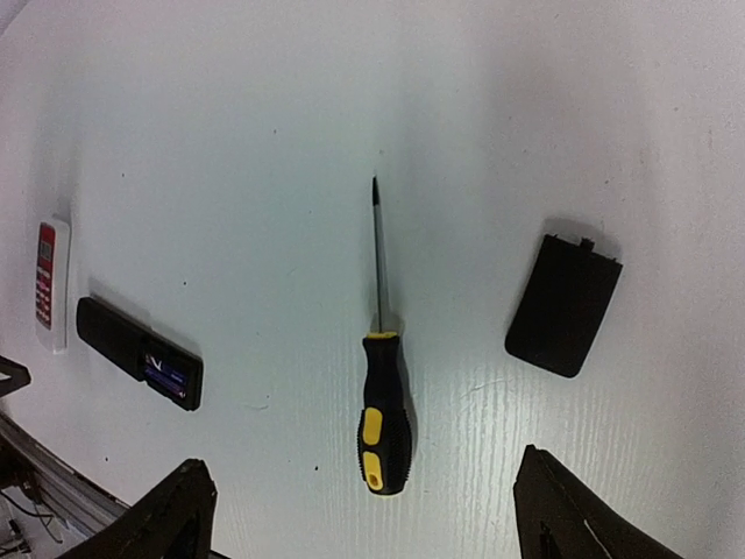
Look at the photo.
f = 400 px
In the wrist camera image, what side-to-side and up-down translation aligns the tool tip with the battery cover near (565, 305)? Slide 9.0 centimeters right and 0.7 centimeters up.
the screwdriver less than 20 centimeters from the end effector fingertips Yes.
Looking at the image, how far left or right of the fingertips is the white remote? Probably 29.6 centimeters left.
How far forward is the white remote, measured from the fingertips along where the gripper points? Looks like 21.1 centimeters.
